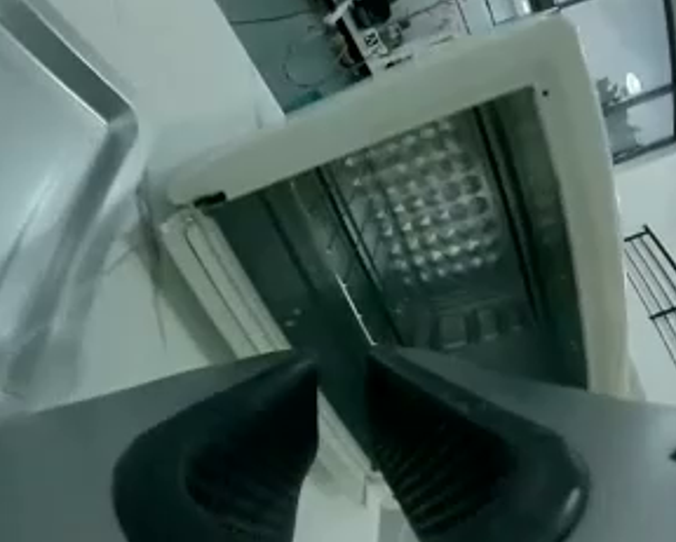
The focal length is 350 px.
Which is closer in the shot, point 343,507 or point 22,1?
point 22,1

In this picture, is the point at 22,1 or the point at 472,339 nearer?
the point at 22,1

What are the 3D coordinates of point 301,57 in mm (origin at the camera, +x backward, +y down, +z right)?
(-1162, -794, -138)

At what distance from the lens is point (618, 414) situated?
5.9 centimetres

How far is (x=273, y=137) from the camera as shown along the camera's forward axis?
0.17m

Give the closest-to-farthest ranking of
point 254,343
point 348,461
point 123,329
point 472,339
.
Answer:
point 123,329, point 254,343, point 348,461, point 472,339

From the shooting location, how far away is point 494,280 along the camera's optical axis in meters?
0.47

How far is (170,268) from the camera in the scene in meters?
0.23

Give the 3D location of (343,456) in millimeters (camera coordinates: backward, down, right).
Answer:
(-335, 178, 6)

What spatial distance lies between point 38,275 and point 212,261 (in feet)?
0.34

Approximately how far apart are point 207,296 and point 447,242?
32.7 cm

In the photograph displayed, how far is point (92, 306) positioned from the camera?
0.573 ft

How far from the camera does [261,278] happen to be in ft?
0.90

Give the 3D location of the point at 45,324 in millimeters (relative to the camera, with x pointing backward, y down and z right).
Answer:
(-149, 34, -142)

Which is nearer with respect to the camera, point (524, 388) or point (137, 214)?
point (524, 388)

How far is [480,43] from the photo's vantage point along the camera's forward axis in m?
0.13

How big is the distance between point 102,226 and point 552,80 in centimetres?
25.0

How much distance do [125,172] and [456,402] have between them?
0.21m

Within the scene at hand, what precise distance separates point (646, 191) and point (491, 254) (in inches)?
215.21

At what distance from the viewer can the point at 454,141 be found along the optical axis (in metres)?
0.38

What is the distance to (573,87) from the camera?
0.13 metres

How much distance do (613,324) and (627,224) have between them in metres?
5.77

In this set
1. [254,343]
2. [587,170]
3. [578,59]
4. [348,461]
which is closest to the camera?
[578,59]
